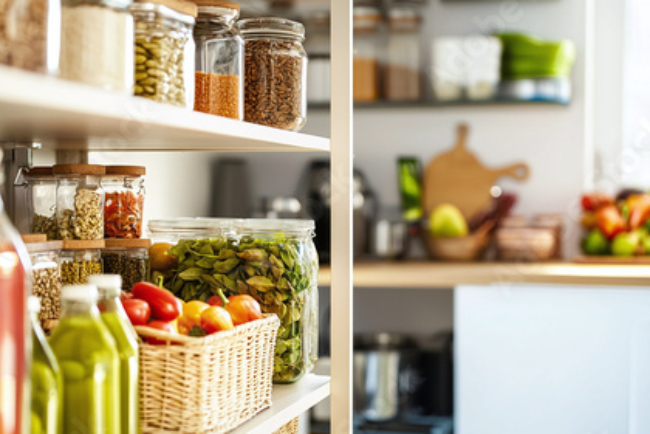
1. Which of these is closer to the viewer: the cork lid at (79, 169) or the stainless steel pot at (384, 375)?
The cork lid.
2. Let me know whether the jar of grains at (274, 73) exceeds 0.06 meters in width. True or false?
True.
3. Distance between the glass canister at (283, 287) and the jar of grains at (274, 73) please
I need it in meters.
Roughly 0.29 meters.
